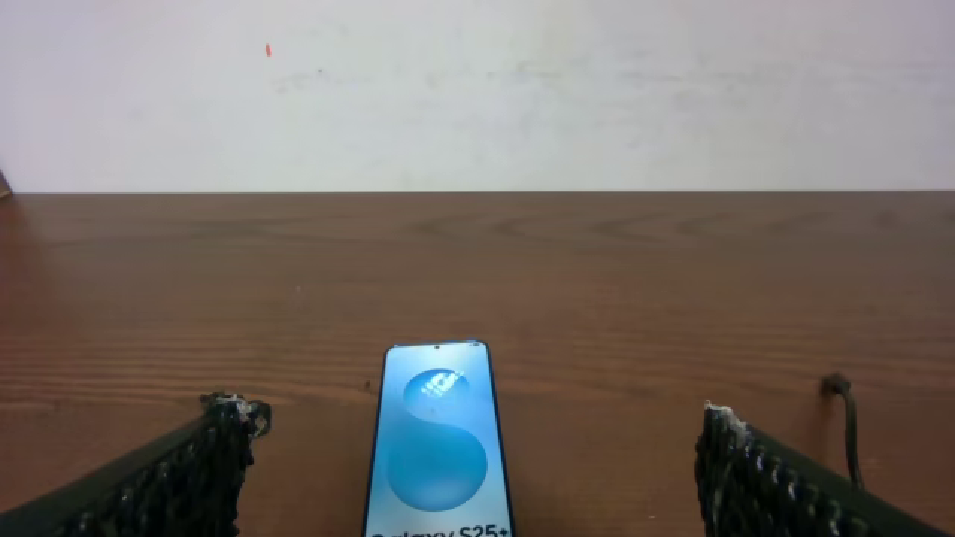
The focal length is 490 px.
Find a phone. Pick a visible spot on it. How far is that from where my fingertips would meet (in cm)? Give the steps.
Where the fingertips would meet: pixel (476, 440), depth ≈ 9.5 cm
Phone: pixel (439, 497), depth ≈ 25.4 cm
Forward = object depth − fingertip depth = 25.4 − 9.5 = 15.9 cm
Right of the fingertips ≈ -2.1 cm
Down from the fingertips ≈ 8.7 cm
Straight-line distance = √(forward² + right² + down²) = √(15.9² + (-2.1)² + 8.7²) = 18.2 cm
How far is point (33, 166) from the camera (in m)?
0.589
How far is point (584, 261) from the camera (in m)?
0.475
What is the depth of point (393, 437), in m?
0.287
